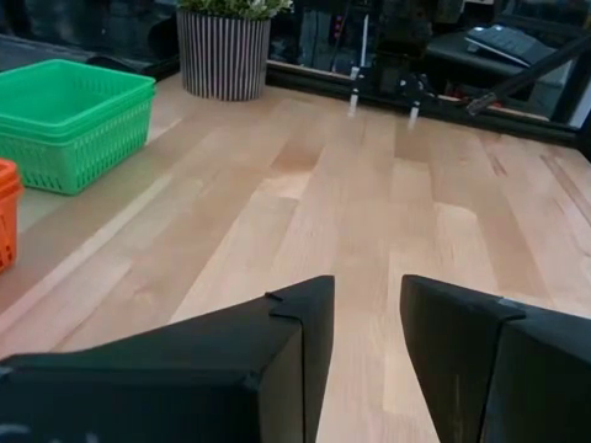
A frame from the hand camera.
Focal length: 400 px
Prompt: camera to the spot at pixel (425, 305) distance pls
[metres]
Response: 0.089 m

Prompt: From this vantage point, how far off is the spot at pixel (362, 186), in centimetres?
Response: 46.9 cm

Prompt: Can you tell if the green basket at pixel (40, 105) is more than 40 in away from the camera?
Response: nope

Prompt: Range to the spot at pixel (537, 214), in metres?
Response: 0.469 m

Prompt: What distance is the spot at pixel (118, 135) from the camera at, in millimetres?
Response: 415 mm

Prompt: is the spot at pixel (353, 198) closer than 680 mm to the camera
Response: yep

